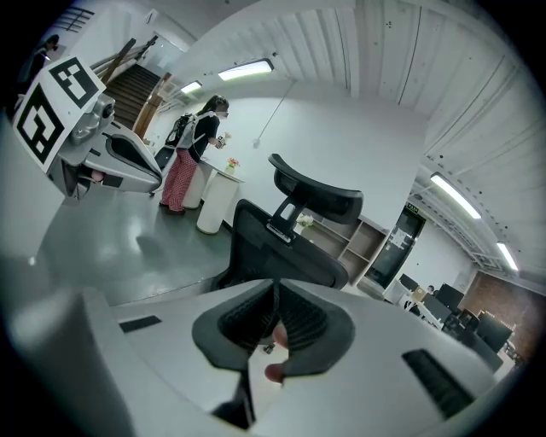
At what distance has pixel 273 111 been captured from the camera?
1.568 m

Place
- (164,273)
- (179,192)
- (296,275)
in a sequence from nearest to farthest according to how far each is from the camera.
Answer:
1. (296,275)
2. (164,273)
3. (179,192)

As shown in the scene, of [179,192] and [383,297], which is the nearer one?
[179,192]

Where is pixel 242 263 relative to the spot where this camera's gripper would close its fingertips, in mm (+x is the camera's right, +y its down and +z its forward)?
(-152, 170, 495)

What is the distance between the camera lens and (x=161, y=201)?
4.516 ft

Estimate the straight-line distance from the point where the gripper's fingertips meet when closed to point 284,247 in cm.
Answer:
34.5

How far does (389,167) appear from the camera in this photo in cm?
99.1

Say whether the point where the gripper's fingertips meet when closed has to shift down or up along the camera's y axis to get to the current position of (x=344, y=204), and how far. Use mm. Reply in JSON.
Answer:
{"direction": "up", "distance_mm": 91}

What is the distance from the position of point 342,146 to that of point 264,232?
1.334 m

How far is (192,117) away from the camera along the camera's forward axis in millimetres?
1030

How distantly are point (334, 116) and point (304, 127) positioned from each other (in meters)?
0.391

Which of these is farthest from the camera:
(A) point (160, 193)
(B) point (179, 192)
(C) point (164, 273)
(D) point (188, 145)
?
(A) point (160, 193)

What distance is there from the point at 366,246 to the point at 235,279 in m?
1.129

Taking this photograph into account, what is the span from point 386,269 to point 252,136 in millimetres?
4693

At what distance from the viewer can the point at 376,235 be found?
0.993 metres

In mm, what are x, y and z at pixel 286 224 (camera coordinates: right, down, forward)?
(31, 17, 359)

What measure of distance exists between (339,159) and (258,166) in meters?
0.983

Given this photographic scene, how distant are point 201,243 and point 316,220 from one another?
121.1cm

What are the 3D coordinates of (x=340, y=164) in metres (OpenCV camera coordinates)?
(0.681, -0.556, 1.200)

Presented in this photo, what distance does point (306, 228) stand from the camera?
4.313 feet

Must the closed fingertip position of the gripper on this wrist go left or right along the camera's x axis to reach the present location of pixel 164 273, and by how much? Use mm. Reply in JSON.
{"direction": "left", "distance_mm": 800}

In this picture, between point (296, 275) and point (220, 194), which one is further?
point (220, 194)

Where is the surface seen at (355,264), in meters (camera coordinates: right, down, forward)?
(0.756, 0.437, 1.066)

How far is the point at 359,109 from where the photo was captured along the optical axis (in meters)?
1.100

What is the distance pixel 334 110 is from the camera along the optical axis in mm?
1225

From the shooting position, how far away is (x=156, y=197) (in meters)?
1.480

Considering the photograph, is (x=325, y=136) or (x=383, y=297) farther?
(x=383, y=297)
